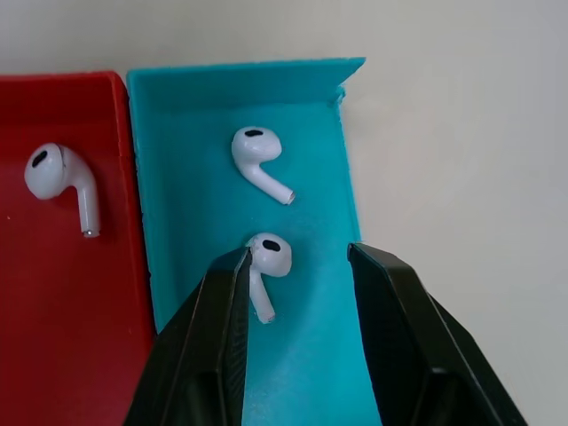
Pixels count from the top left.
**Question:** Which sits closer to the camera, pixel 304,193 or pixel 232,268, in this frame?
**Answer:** Pixel 232,268

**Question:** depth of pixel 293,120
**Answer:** 14.9 cm

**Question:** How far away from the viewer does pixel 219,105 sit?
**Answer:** 14.0 cm

